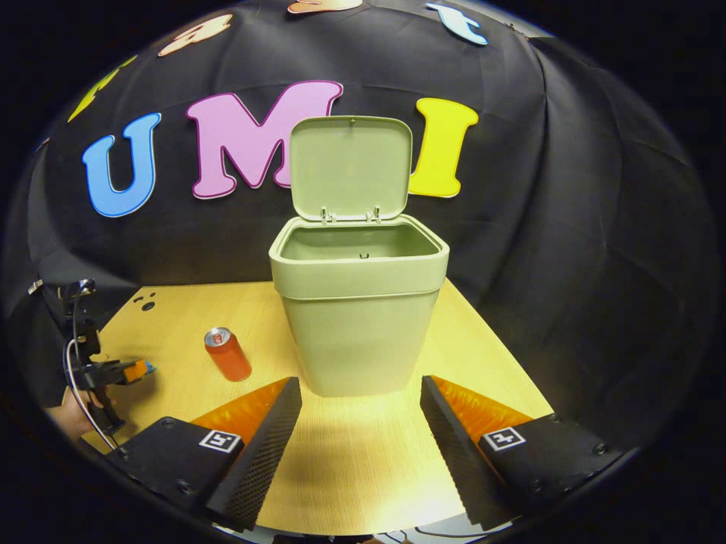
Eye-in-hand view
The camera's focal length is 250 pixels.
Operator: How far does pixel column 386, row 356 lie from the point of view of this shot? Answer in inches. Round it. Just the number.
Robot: 12
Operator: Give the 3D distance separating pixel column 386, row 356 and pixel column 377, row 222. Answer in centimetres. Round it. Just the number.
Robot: 23
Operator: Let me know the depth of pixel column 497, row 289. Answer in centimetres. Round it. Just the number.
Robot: 74
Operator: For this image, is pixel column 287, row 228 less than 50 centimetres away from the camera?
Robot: Yes
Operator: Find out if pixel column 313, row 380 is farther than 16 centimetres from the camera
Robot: Yes
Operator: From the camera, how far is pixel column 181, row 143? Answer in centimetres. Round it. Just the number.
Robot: 35
